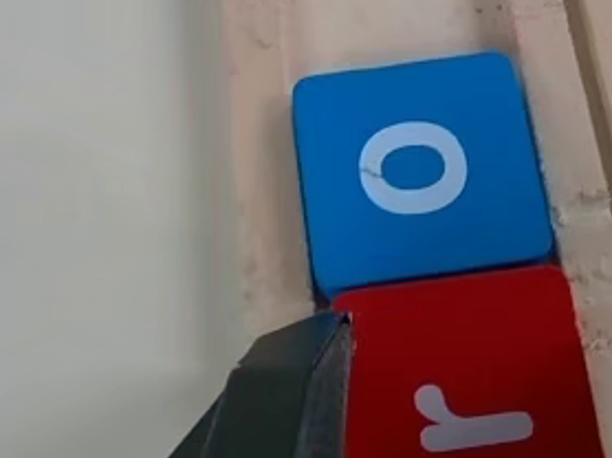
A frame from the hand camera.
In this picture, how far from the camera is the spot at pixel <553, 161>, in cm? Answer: 12 cm.
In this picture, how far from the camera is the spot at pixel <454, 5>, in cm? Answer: 13 cm.
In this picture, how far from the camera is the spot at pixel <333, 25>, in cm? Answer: 14 cm.
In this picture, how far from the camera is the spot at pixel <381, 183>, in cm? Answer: 11 cm.
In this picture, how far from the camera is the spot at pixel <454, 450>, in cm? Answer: 10 cm.
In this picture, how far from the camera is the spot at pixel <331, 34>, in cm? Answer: 13 cm.
